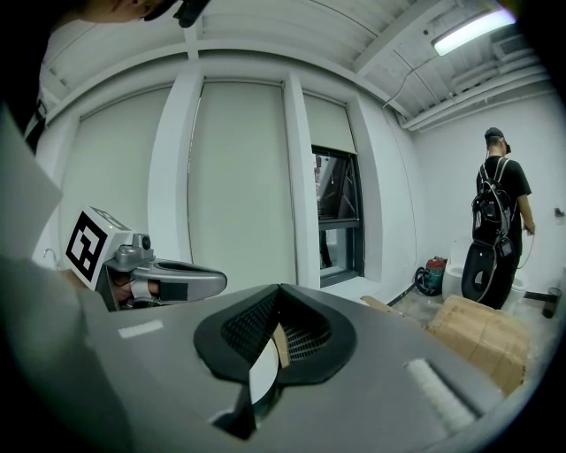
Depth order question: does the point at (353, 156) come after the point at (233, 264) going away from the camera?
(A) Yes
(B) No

A

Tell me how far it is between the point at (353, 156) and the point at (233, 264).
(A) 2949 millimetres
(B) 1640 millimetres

B

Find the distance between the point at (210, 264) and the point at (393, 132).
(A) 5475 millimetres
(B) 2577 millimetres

B

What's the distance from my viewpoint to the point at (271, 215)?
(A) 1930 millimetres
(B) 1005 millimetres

B

